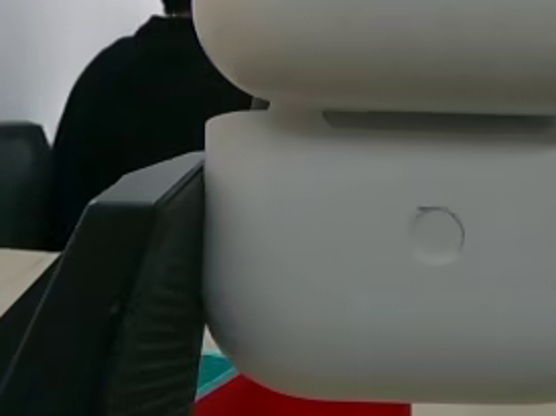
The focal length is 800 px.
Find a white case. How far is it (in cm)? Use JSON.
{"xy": [400, 258], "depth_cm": 8.3}
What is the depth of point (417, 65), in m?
0.080
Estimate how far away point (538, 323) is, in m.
0.081
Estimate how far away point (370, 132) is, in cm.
8.8
